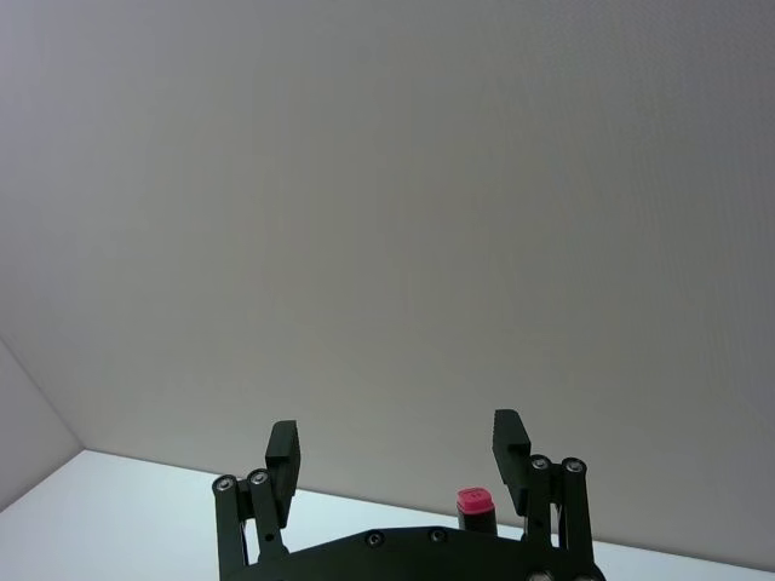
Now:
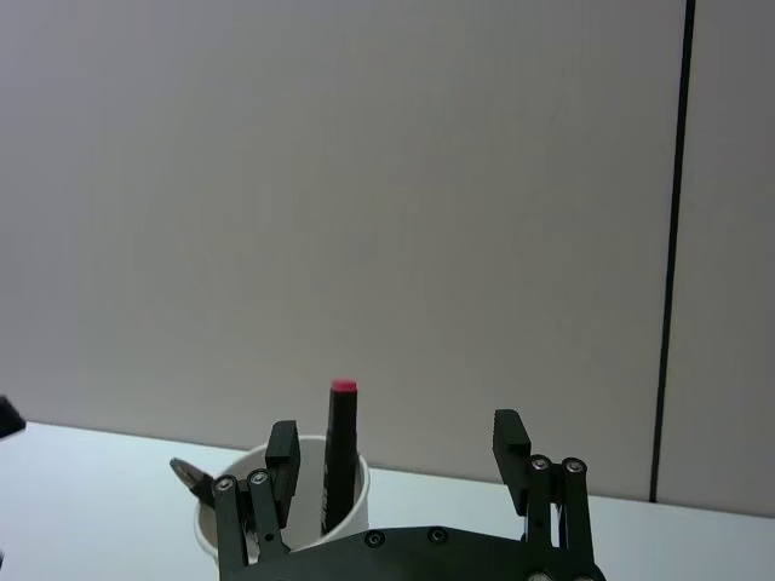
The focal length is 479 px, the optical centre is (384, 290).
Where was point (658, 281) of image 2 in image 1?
out of view
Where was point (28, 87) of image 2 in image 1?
[108, 165]
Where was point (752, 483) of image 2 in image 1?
out of view
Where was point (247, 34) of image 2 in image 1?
[292, 49]
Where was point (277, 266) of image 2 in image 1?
[385, 315]
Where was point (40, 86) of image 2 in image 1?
[116, 162]
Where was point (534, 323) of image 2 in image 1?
[763, 365]
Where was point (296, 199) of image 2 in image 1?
[390, 236]
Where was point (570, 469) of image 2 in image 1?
on the gripper
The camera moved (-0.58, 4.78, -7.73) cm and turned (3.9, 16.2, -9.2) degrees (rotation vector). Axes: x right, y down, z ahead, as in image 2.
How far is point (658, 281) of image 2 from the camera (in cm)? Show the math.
In image 1: out of view, so can't triangulate
Depth by eye ≈ 28.6 cm
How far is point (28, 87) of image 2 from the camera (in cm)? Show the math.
In image 1: (108, 165)
Lens distortion: small
With the camera's turn undone = (108, 165) rotated by (-3.9, -16.2, 9.2) degrees = (-75, 110)
Shift in x = -75 - 28 = -103 px
Pixels from centre = -75 - 384 = -459 px
Depth = (focal length × move right - pixels from centre × move ahead) / shift = (479 × (-0.58) - (-459) × (-7.73)) / (-103) = (-277.82 - 3548.07) / (-103) = -3825.89 / (-103) = 37.1 cm
